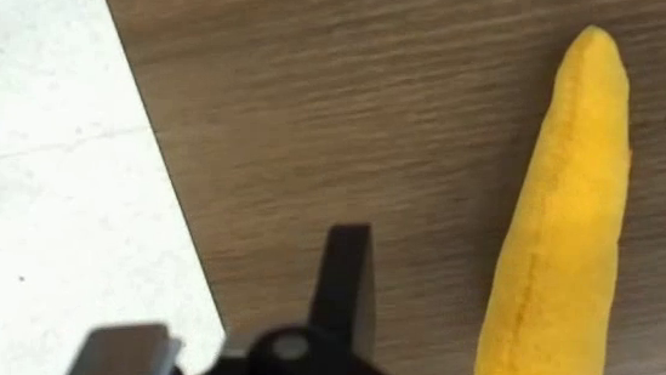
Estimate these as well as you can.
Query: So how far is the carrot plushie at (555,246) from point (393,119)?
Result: 74 millimetres
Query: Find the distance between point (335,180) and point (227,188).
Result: 34 millimetres
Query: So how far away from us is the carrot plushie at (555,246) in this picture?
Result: 196 millimetres
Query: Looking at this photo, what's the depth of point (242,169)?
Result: 273 millimetres
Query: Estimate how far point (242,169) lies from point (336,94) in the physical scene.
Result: 39 millimetres
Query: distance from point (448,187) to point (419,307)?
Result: 42 millimetres
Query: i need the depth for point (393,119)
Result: 254 millimetres
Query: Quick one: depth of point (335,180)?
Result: 267 millimetres
